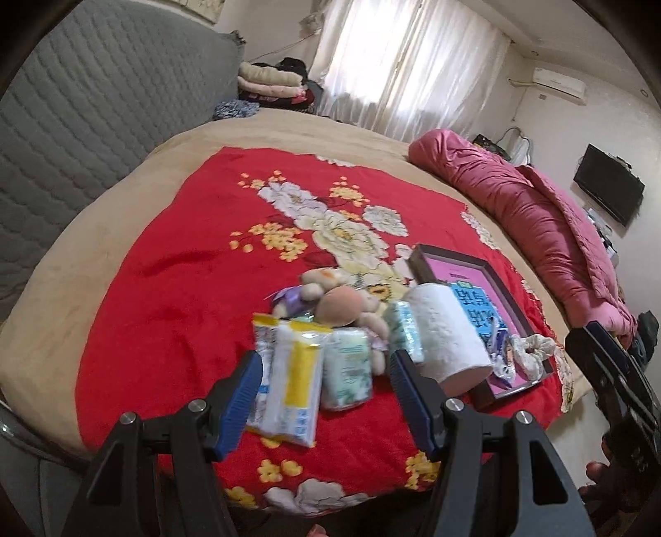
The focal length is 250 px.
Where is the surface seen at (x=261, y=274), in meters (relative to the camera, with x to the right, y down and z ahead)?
(-0.087, -0.019, 0.325)

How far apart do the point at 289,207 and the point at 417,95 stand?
111.97 inches

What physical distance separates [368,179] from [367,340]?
571mm

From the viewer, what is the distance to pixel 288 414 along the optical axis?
19.6cm

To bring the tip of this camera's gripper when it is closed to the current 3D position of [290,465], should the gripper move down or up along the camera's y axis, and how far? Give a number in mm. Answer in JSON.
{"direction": "down", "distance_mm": 125}

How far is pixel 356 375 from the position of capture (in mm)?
231

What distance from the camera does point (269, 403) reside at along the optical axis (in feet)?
0.659

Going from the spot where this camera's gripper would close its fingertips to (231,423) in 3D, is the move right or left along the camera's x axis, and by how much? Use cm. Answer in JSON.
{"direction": "left", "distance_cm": 3.3}

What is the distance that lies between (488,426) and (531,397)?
1.172 ft

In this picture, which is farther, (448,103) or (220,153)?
(448,103)

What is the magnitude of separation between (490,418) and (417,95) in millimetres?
3197

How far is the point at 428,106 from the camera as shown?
224.4 cm

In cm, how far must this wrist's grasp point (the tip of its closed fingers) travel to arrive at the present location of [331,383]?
9.9

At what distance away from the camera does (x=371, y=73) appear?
1942 millimetres

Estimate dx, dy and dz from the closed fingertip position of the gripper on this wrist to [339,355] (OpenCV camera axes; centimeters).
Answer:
(1.1, 2.5, 9.3)

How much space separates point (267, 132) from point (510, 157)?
3.466 m

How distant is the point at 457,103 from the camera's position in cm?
218.9

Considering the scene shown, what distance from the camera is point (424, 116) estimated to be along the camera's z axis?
2.343 metres

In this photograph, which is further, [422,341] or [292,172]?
[292,172]

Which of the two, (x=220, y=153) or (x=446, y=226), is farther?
(x=446, y=226)

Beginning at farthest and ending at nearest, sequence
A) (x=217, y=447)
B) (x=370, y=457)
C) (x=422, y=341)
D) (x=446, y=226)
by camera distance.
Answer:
(x=446, y=226)
(x=422, y=341)
(x=370, y=457)
(x=217, y=447)

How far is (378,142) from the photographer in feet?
4.286

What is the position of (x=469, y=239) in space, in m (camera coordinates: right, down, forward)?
(0.411, -0.143, 0.644)

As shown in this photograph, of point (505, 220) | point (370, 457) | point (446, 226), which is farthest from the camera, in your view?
point (505, 220)

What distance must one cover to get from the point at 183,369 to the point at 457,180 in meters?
1.262

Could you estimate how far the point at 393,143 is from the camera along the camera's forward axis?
1423 millimetres

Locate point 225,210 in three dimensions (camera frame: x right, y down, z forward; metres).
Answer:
(-0.177, -0.135, 0.400)
